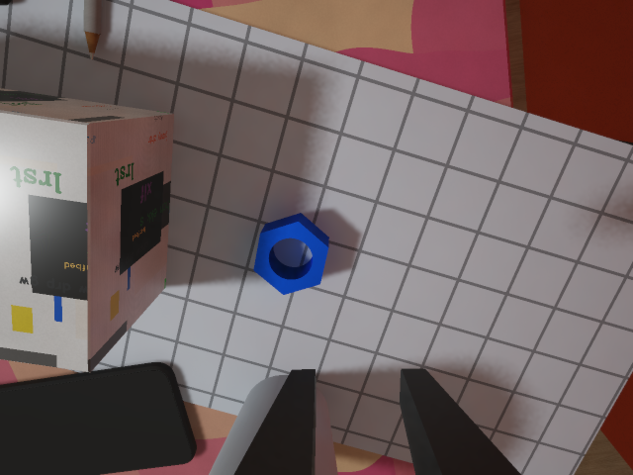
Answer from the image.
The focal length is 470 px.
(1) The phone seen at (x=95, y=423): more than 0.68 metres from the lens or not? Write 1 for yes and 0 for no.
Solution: 0
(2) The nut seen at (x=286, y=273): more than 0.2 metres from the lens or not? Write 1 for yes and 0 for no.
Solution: 1
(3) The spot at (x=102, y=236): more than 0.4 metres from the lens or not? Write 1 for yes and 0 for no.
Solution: 0
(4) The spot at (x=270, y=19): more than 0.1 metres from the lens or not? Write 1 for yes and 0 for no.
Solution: 1
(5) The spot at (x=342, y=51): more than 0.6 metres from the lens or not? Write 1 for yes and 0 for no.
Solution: 0
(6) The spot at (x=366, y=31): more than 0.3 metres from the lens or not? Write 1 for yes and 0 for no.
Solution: 0
